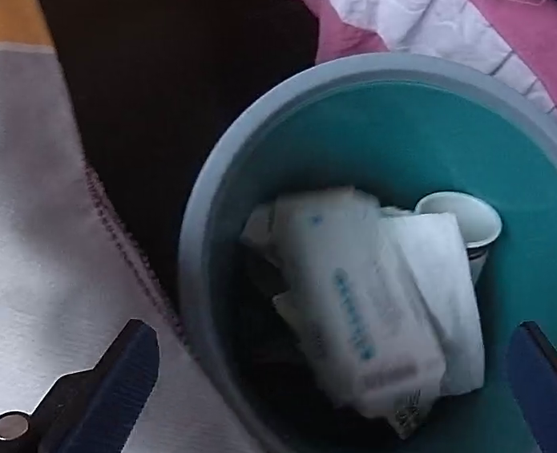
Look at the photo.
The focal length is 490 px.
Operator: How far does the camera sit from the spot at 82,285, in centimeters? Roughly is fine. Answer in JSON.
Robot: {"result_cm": 15}
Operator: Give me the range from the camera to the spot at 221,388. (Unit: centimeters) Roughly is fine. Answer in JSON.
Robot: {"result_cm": 19}
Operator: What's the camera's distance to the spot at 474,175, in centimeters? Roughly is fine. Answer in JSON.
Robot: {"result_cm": 31}
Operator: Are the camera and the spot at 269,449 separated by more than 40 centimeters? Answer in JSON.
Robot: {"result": false}
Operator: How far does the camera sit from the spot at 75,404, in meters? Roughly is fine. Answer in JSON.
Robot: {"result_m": 0.08}
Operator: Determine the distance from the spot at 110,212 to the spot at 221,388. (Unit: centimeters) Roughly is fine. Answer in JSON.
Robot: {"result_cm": 8}
